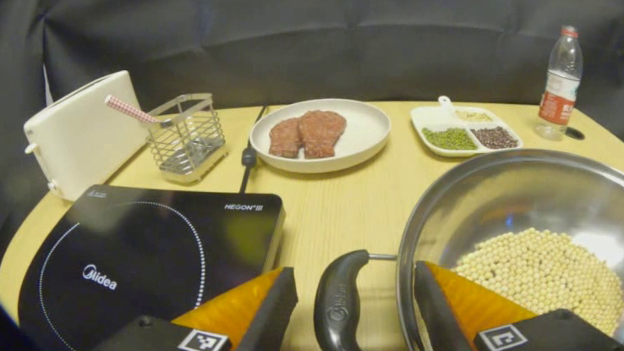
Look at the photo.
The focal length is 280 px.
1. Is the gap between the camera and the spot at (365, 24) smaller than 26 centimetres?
No.
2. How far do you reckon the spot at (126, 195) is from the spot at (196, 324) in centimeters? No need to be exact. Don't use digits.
Twenty-five centimetres.
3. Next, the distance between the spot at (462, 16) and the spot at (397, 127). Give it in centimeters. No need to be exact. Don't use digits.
Thirty-two centimetres.
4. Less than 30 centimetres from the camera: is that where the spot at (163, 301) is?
Yes.
